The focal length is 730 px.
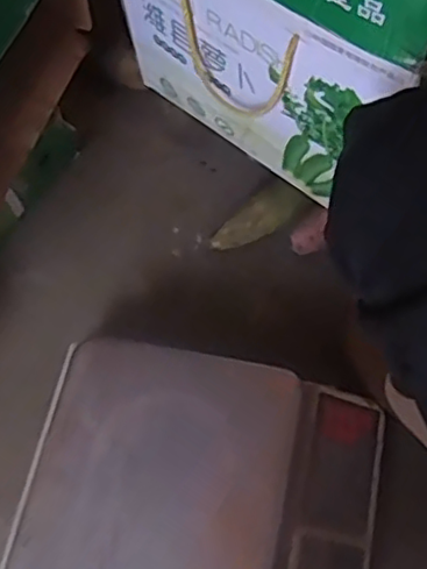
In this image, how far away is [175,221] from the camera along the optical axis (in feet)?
2.880

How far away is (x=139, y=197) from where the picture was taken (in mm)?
894

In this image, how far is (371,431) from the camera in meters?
0.739

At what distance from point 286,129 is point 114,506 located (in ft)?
1.240

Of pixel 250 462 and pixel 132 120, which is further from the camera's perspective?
pixel 132 120

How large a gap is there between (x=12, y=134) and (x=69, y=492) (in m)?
0.360

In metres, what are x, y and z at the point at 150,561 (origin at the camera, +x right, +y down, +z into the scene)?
(-0.052, 0.241, 0.689)

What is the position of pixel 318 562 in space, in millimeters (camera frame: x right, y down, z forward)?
(100, 257, 709)

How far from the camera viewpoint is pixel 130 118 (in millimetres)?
921

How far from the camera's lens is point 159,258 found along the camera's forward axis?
86.0cm

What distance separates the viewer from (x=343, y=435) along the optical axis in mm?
731

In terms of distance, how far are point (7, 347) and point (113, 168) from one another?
0.241 meters

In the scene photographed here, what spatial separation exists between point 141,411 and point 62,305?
7.73 inches

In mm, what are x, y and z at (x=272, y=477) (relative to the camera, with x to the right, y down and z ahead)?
(59, 180, 715)

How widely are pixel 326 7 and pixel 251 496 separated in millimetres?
448

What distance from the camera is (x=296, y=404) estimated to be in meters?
0.718

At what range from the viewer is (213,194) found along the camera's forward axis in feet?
2.891

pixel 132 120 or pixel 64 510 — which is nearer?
pixel 64 510

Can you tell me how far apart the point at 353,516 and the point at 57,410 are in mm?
299

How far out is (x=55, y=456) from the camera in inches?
27.68
